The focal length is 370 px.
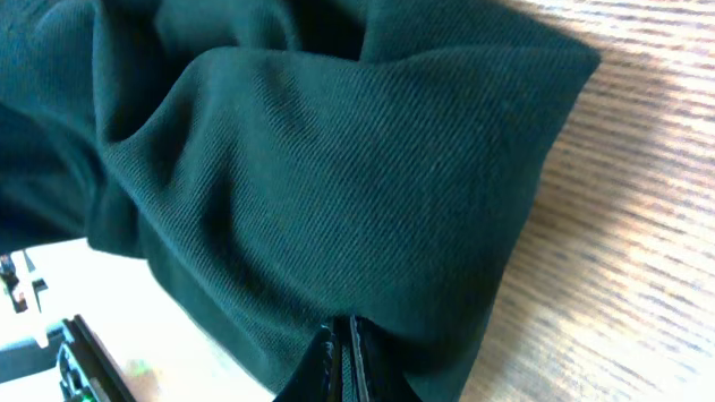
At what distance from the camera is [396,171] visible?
86mm

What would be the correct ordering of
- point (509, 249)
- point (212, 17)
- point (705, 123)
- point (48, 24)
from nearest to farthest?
point (705, 123)
point (509, 249)
point (212, 17)
point (48, 24)

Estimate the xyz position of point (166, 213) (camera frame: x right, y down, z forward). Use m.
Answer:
(-0.062, 0.004, 0.117)

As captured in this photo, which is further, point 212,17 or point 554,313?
point 212,17

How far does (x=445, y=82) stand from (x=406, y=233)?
0.04 meters

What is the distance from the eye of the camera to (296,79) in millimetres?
98

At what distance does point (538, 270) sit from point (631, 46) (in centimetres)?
5.4

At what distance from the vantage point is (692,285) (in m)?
0.08

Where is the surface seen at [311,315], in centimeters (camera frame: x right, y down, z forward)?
(-1.4, 3.4, 10.9)

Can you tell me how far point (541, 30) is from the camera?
0.254 feet

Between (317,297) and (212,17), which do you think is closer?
(317,297)

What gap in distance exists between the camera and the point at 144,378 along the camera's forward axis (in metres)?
0.35

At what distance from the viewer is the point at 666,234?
7.6 cm

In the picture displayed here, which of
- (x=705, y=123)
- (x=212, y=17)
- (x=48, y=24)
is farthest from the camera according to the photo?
(x=48, y=24)

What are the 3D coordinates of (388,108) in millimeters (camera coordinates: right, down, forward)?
(7, -21, 84)

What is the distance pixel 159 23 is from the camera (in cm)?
14.7

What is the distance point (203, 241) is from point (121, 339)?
337mm

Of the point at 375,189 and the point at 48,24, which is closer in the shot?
the point at 375,189

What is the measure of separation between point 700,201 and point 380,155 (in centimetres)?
6.4

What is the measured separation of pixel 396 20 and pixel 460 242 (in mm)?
57

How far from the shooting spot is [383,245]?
9.1 cm

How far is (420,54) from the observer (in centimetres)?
8.4
